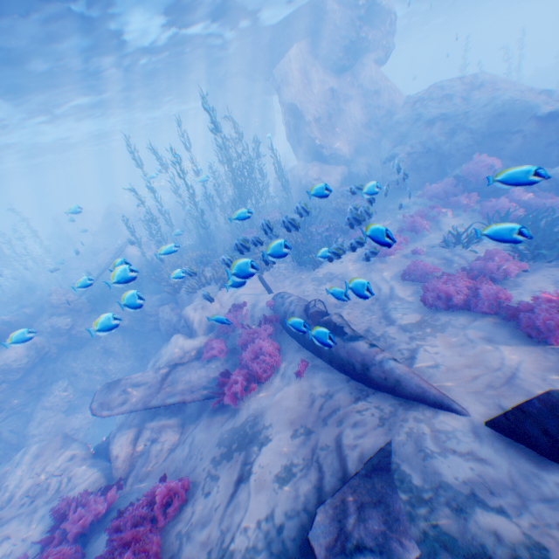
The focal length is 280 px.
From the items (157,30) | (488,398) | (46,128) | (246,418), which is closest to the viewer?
(488,398)

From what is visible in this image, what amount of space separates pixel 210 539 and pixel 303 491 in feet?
5.02

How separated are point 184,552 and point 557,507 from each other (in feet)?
15.3

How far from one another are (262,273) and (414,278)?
6.89 m

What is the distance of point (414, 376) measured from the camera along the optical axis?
490 cm

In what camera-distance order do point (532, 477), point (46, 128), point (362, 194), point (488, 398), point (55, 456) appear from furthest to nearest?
point (46, 128) → point (55, 456) → point (362, 194) → point (488, 398) → point (532, 477)

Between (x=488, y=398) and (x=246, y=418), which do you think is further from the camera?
(x=246, y=418)

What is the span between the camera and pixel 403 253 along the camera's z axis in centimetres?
1175

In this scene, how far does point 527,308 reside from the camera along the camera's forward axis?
6016 millimetres

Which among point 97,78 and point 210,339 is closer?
point 210,339

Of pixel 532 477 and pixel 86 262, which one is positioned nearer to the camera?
pixel 532 477

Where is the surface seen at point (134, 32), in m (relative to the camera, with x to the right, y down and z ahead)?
(-7.85, -13.32, 15.09)

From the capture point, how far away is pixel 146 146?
220 ft

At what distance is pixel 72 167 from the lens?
5938 centimetres

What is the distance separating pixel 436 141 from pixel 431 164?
4.17 feet

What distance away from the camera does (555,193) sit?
1145cm

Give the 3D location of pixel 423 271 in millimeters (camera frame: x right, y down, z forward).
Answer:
(5080, -293, 9883)

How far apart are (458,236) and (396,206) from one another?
15.9ft

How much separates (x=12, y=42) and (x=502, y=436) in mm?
21260

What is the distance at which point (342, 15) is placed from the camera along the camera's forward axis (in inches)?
736

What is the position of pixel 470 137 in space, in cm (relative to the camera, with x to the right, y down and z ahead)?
(972, -723, 1423)

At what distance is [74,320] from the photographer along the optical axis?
47.5ft

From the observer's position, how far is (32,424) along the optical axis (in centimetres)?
1306
